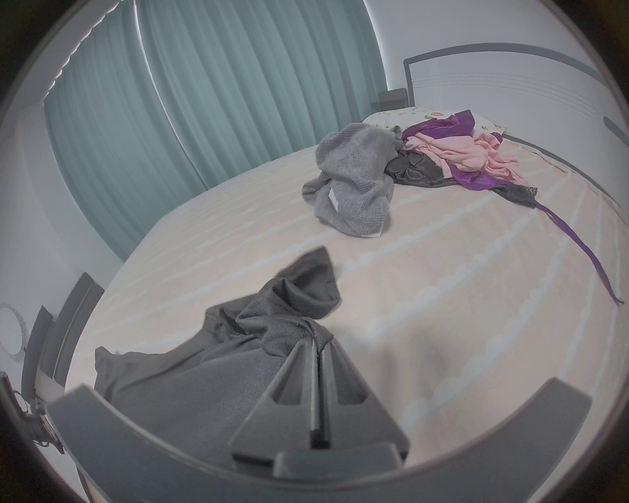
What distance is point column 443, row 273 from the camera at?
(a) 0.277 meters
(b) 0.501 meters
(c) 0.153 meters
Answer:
(c)
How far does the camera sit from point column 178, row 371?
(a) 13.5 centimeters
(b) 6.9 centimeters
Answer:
(a)
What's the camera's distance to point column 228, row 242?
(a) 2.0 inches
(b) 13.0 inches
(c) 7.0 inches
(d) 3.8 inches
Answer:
(b)
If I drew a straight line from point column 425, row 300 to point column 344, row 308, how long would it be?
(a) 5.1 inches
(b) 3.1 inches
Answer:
(b)
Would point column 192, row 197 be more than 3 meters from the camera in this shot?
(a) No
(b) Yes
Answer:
(a)
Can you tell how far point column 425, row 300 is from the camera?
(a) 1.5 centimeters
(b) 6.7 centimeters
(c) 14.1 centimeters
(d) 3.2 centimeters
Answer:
(c)
